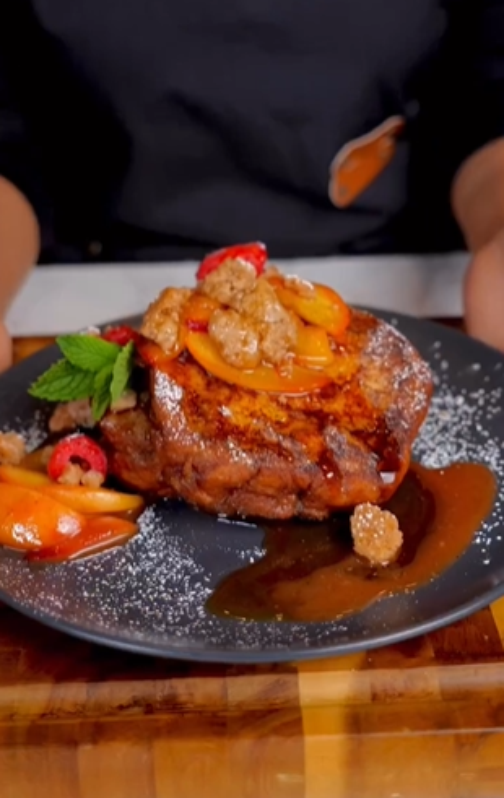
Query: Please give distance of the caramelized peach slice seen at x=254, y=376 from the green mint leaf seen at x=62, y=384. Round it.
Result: approximately 8 cm
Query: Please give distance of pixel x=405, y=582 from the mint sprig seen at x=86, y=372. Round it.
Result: approximately 16 cm
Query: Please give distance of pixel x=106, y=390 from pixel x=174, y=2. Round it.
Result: approximately 24 cm
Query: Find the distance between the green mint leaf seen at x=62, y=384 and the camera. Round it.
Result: approximately 67 cm
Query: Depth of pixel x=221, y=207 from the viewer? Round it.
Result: approximately 86 cm
